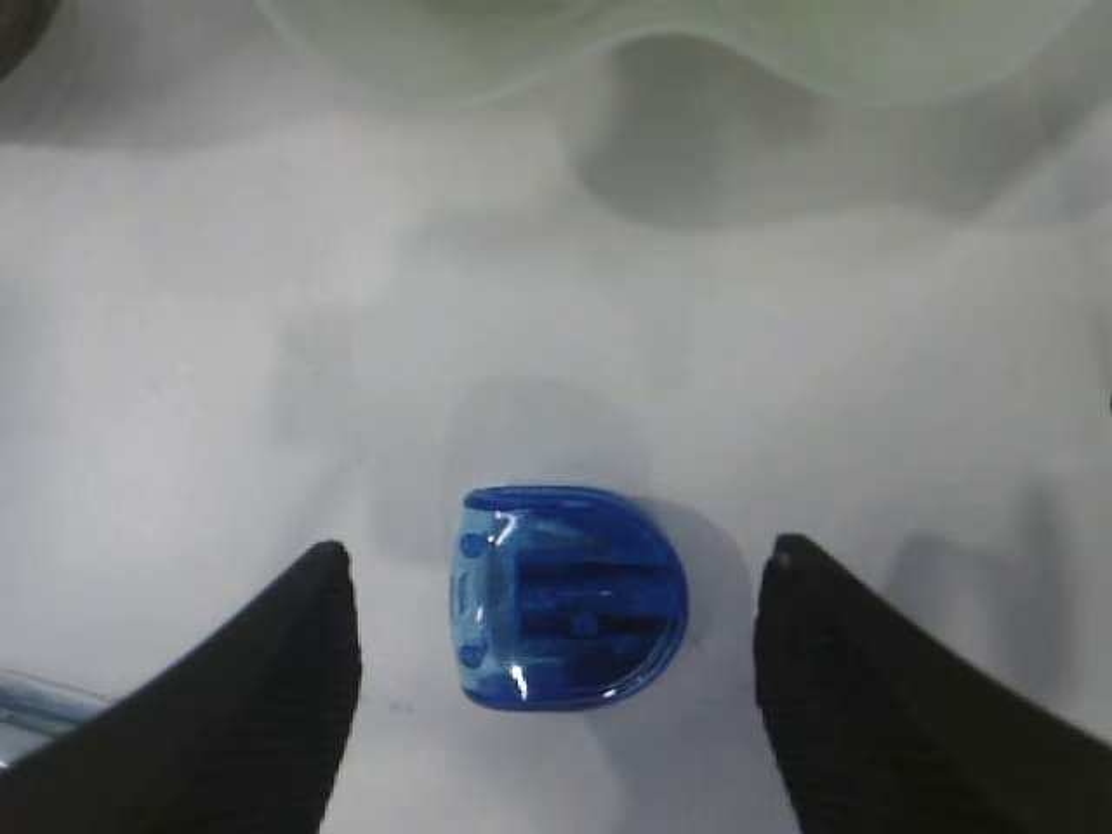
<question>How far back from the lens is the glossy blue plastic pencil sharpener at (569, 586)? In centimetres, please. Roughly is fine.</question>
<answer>15</answer>
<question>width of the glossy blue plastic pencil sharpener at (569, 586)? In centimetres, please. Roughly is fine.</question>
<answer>4</answer>
